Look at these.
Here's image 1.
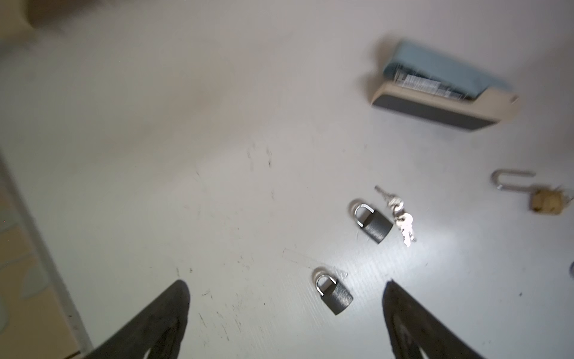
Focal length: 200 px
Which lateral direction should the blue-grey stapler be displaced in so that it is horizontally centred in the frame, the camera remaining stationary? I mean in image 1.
Left

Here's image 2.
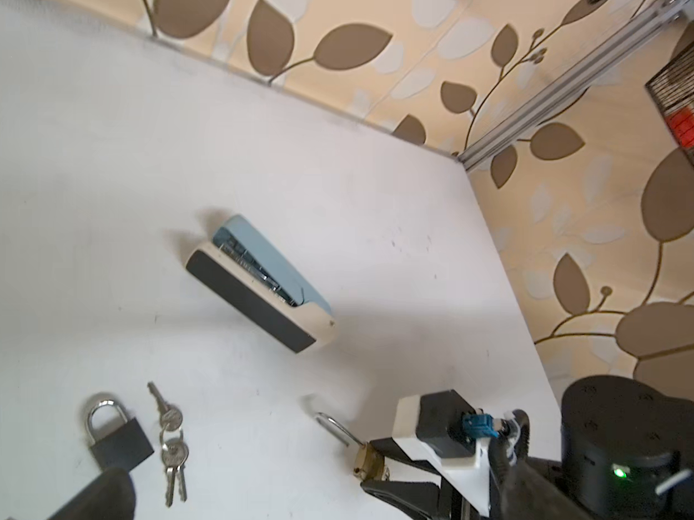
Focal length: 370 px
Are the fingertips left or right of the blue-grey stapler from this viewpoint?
Right

